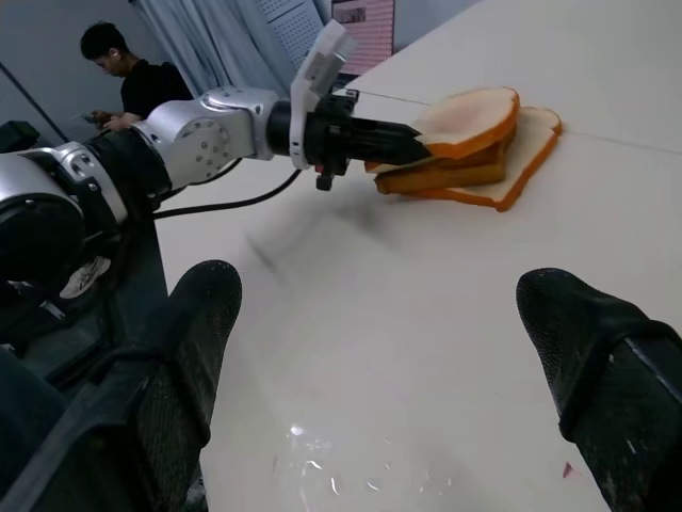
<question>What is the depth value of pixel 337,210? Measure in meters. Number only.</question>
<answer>0.426</answer>
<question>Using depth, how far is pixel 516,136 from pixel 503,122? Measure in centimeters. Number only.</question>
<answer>3.8</answer>
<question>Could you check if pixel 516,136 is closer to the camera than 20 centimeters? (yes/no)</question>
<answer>No.</answer>
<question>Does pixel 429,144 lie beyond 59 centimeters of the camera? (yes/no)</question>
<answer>No.</answer>
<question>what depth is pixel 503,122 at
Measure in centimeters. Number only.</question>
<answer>33.9</answer>
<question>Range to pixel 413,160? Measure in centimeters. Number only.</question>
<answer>34.5</answer>
